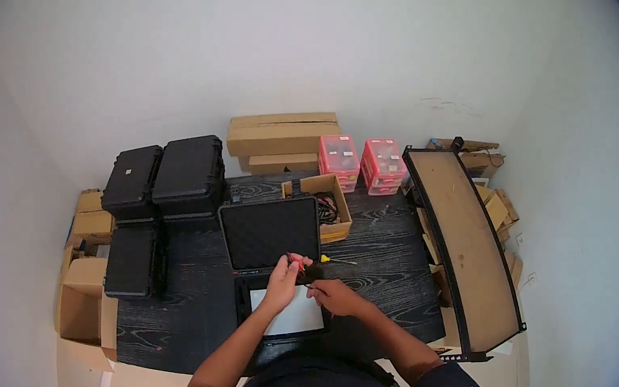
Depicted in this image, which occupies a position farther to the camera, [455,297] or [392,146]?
[392,146]

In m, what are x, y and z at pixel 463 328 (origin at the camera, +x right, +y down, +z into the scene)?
(0.536, 0.456, 0.629)

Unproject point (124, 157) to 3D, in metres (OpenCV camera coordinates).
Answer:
(-0.718, -0.145, 0.756)

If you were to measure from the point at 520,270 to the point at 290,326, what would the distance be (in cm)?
195.5

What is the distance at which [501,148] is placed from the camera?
152.4cm

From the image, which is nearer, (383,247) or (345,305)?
(345,305)

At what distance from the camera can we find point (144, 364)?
562 millimetres

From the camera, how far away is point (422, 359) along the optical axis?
393mm

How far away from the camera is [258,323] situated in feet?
1.456

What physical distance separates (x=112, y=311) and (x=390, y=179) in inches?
48.11

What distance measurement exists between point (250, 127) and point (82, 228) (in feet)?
5.071

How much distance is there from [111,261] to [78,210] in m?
1.361

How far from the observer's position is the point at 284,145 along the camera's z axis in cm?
119.5

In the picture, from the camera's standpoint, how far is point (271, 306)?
475 millimetres

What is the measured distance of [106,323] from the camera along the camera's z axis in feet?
1.984

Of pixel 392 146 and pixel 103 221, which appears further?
pixel 103 221

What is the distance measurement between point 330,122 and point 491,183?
154.4cm

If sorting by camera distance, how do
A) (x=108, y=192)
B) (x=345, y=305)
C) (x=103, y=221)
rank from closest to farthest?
(x=345, y=305) < (x=108, y=192) < (x=103, y=221)

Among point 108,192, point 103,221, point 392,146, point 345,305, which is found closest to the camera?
point 345,305

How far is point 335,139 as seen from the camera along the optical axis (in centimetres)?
103.5

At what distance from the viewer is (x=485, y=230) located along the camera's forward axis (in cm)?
82.9

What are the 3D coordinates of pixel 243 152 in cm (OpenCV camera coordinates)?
(-34.3, -21.4, 123.9)

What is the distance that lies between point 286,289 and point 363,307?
17.4 cm
